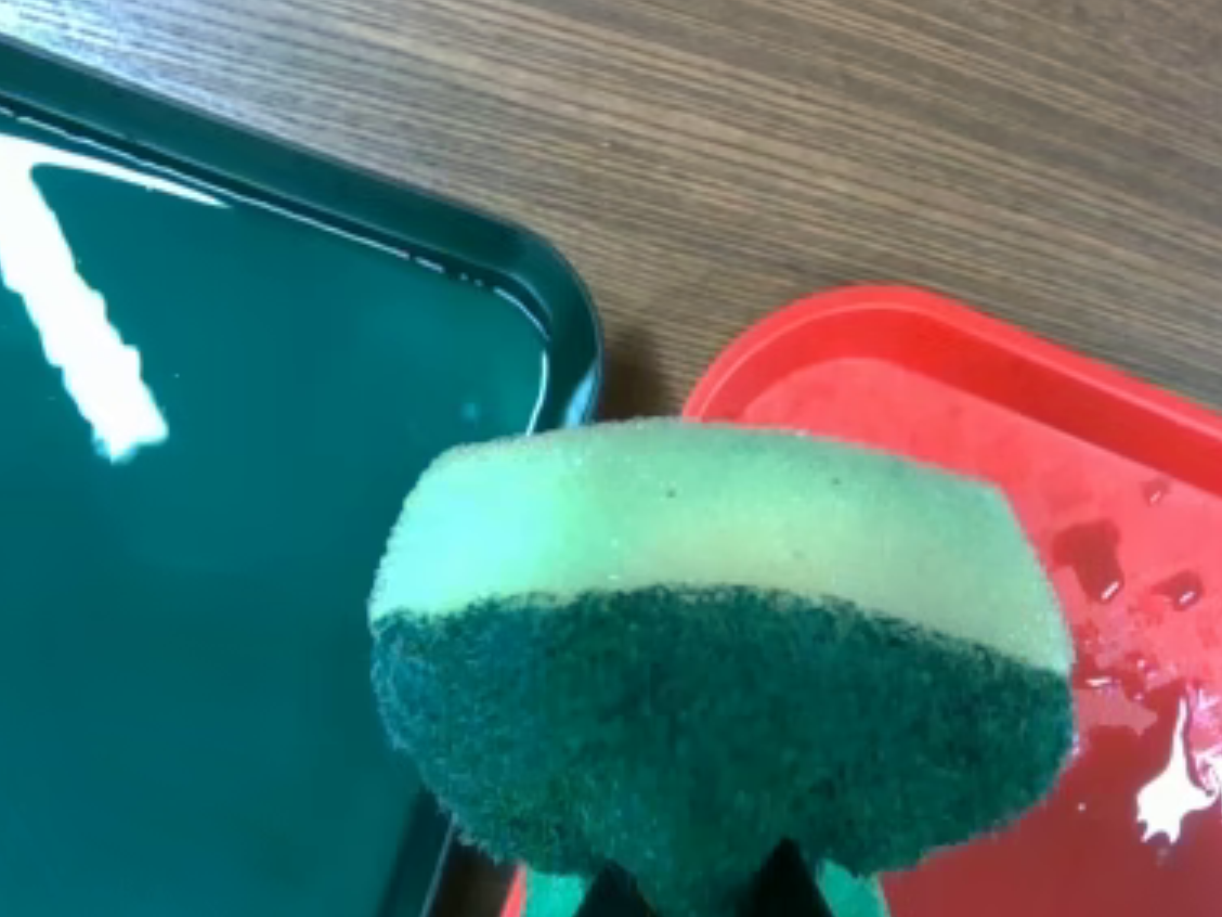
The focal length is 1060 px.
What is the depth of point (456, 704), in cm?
8.2
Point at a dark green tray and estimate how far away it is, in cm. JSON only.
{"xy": [92, 346], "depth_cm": 21.3}
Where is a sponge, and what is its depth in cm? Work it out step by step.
Pixel: (726, 655)
Edges: (489, 849), (920, 469)
Apparent size = √((920 − 489)² + (849 − 469)²) = 575 px
Actual size ≈ 4.8 cm
Distance = focal length × actual size / apparent size = 1060 × 4.8 / 575 = 8.8 cm
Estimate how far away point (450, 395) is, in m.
0.227
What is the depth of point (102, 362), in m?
0.214
